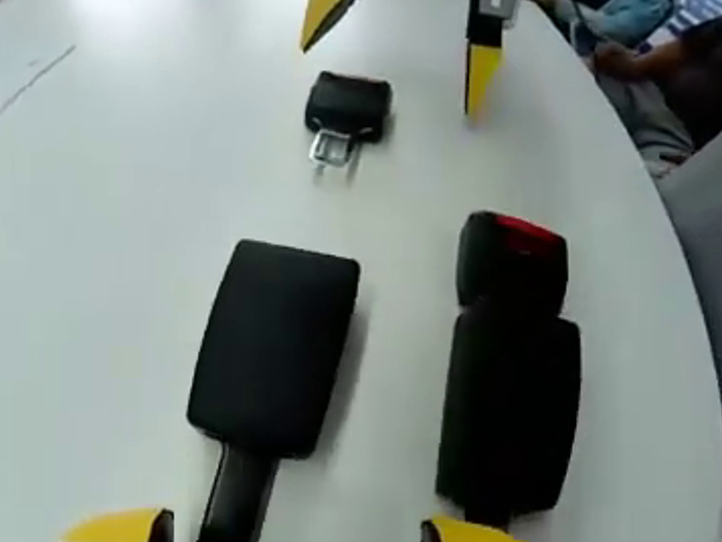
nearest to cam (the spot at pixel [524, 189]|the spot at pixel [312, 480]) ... the spot at pixel [312, 480]
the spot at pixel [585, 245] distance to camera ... 24 centimetres
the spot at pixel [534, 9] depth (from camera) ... 57 centimetres
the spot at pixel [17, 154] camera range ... 23 centimetres
